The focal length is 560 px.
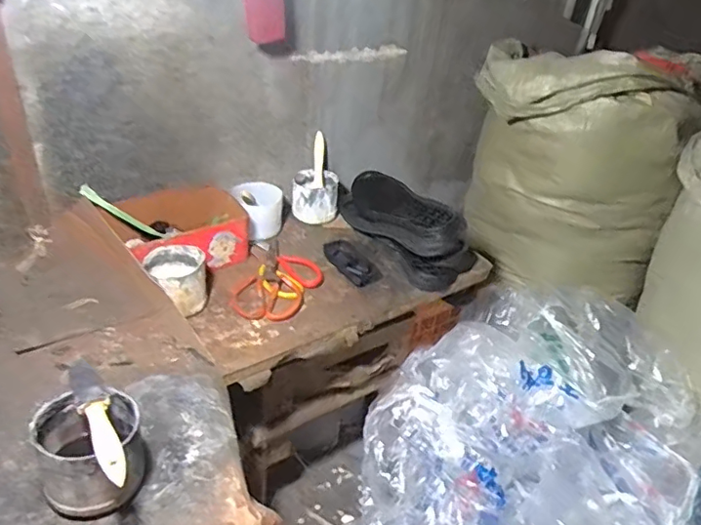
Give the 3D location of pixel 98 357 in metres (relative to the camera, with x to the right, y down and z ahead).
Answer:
(-0.320, 0.121, 0.710)

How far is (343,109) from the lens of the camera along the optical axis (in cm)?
106.7

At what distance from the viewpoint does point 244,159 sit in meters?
1.016

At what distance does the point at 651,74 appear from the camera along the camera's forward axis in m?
0.910

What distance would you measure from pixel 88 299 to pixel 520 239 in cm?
85.2

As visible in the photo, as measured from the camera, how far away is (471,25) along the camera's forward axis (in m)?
1.130

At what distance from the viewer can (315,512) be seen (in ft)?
3.770

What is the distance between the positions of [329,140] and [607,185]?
21.13 inches

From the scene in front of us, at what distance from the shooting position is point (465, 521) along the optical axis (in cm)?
97.9

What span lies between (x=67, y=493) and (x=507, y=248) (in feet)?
3.253

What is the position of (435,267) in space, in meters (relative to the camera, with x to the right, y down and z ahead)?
(0.145, 0.009, 0.950)

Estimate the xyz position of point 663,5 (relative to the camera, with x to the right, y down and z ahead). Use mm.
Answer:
(969, -797, 1737)

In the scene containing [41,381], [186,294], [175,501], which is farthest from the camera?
[186,294]

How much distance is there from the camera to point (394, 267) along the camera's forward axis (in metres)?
1.008

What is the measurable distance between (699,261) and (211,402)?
0.896 meters

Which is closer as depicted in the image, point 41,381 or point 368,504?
point 41,381

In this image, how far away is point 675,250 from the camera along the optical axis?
1065mm

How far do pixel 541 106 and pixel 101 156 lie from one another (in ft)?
2.395

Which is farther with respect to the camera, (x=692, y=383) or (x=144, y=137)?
(x=692, y=383)

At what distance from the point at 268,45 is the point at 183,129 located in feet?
0.620

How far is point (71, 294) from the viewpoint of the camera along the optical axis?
0.789 metres

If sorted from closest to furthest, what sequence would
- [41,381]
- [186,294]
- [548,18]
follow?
1. [41,381]
2. [186,294]
3. [548,18]

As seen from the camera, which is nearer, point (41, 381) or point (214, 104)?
point (41, 381)
